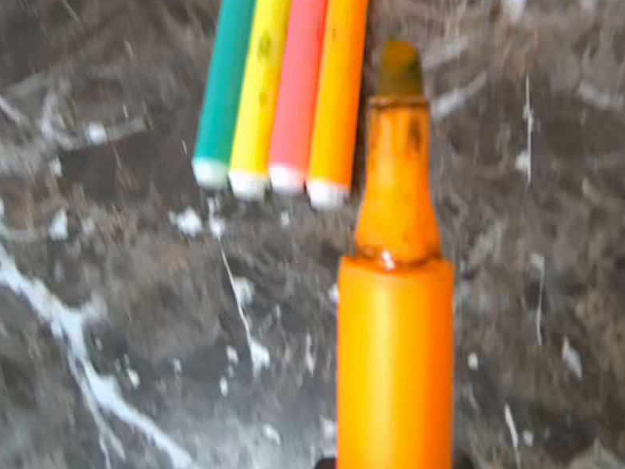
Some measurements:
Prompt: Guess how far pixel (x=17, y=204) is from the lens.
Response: Estimated at 25.7 cm.

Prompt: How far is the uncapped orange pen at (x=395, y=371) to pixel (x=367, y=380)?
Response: Best guess: 0.4 cm.

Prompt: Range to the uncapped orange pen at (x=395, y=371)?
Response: 6.9 cm or so.

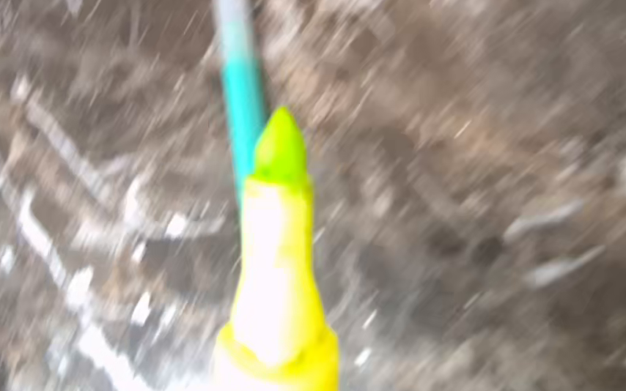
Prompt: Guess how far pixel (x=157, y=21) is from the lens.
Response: Estimated at 25.3 cm.

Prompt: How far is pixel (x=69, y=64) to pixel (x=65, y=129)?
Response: Best guess: 3.6 cm.

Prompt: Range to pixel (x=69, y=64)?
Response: 26.7 cm or so.

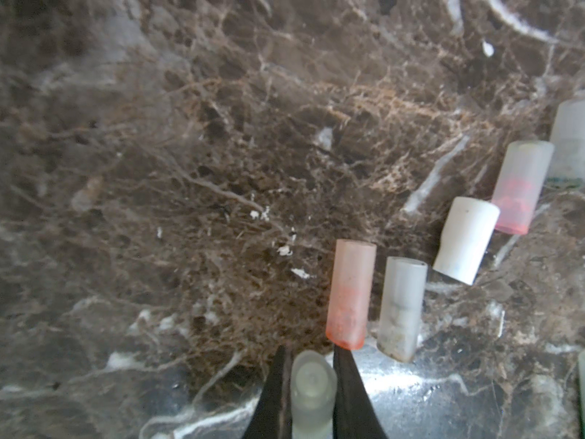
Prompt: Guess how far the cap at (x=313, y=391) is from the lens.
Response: Estimated at 6.9 cm.

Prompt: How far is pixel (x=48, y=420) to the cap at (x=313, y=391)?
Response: Best guess: 9.4 cm.

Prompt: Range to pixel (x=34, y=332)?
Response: 8.8 cm or so.

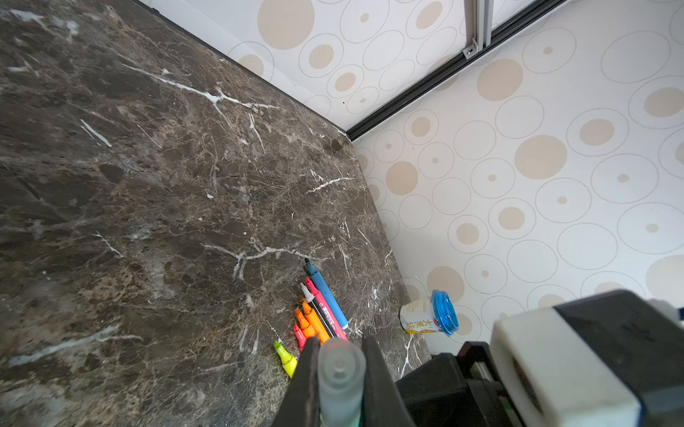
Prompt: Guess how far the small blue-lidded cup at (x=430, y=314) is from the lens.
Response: Estimated at 53.8 cm.

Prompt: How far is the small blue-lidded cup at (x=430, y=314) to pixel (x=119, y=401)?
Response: Best guess: 52.5 cm.

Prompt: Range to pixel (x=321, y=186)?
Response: 50.6 cm or so.

